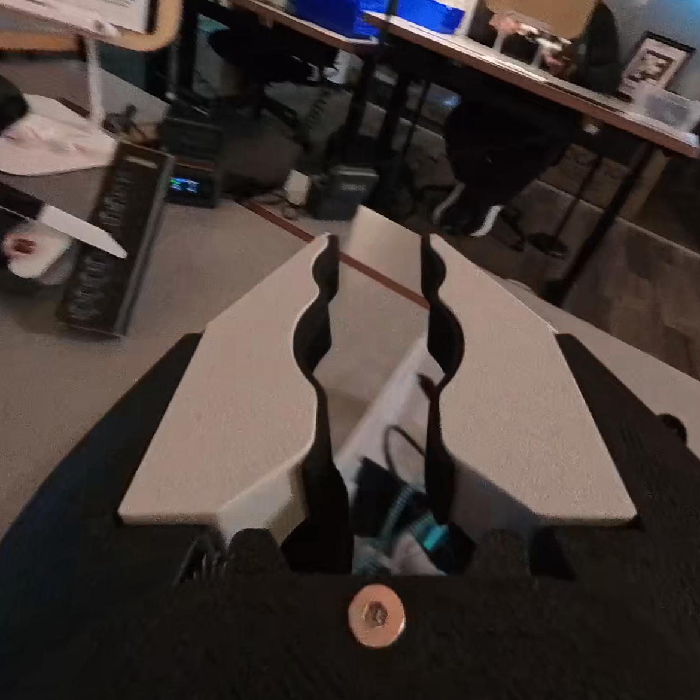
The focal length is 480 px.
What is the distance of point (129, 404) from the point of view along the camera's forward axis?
0.09 meters

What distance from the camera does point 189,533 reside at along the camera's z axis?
68mm

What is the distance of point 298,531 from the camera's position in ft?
1.07

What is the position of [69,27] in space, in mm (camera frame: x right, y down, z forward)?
(-327, -381, 539)

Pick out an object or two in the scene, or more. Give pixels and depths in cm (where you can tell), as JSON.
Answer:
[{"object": "bin", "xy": [385, 404], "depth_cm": 31.6}, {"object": "teal braided cable", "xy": [398, 511]}, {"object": "hub", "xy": [128, 201], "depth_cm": 41.9}]

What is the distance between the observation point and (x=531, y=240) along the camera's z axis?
8.636 ft

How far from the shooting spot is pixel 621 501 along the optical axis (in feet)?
0.22

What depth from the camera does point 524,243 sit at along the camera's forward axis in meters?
2.52

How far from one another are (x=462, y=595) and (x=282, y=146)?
76.2cm

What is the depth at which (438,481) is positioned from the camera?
0.08m

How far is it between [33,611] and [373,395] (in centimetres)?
40.7

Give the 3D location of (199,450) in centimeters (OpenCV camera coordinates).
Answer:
(-2.2, 1.4, 7.7)

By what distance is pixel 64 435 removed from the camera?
36.0cm
